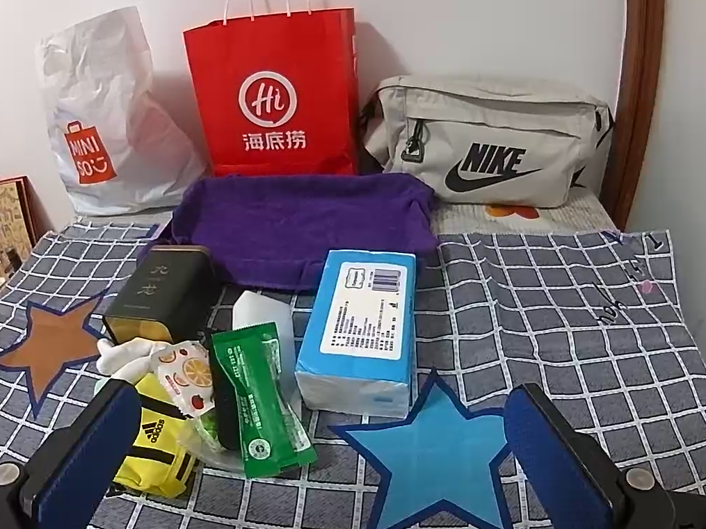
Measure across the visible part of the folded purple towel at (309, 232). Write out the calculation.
Real span ~ 35.5 cm
Edge pixels: (159, 235), (431, 230)
Span in pixels = sqrt((431 - 159)**2 + (235 - 230)**2) = 272 px
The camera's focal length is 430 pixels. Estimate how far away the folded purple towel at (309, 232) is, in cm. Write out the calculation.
Distance from the camera = focal length * real span / span in pixels = 430 * 35.5 / 272 = 56.1 cm
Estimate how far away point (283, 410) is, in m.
0.32
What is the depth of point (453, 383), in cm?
36.4
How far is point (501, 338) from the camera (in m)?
0.38
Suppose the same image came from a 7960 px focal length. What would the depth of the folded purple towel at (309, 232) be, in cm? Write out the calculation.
Distance from the camera = focal length * real span / span in pixels = 7960 * 35.5 / 272 = 1038.9 cm
